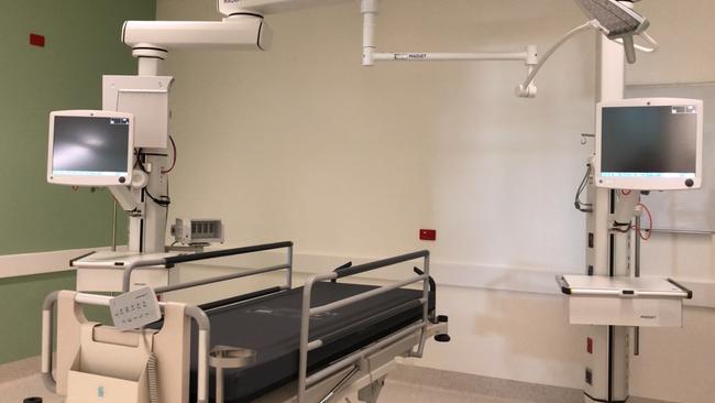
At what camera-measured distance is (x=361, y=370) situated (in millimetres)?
2170

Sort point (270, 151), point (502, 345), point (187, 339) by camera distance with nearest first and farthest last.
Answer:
point (187, 339) < point (502, 345) < point (270, 151)

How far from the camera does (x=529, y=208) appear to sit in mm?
3746

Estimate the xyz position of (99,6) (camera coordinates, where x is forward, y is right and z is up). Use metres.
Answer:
(4.50, -2.05, 1.55)

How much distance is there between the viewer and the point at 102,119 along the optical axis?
9.78ft

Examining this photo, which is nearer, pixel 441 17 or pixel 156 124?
pixel 156 124

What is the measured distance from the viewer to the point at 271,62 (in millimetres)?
4547

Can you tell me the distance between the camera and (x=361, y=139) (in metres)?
4.22

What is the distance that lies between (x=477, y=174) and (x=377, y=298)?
1474 mm

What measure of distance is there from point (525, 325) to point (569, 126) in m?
1.33

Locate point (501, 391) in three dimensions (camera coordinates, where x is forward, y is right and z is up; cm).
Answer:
(378, 96, -127)

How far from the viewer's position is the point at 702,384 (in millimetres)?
3359

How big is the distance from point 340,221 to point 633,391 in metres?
2.23

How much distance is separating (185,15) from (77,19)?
2.94 ft

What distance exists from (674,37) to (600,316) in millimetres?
1899

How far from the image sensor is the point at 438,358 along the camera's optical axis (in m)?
3.97

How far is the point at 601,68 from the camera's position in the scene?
2967 mm

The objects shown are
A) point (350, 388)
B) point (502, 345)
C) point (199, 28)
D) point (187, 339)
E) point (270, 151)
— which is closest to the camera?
point (187, 339)

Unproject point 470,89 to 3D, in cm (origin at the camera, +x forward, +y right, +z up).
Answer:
(390, 78, 77)

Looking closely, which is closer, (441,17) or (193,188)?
(441,17)

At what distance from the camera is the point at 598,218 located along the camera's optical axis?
2.98 metres

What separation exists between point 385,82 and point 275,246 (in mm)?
1765

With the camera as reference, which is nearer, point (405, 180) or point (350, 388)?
point (350, 388)
